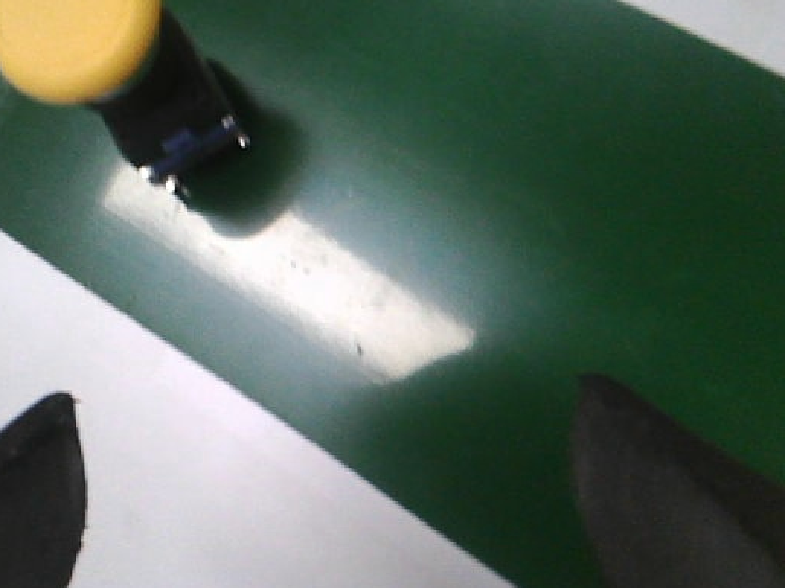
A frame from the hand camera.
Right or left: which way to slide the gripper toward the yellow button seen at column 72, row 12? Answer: left
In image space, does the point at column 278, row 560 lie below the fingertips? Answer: yes
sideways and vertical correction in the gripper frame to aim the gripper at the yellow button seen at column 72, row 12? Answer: left: 5 cm and up: 6 cm
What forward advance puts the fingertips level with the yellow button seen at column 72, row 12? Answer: approximately 4 cm
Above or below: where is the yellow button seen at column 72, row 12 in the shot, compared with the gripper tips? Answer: above
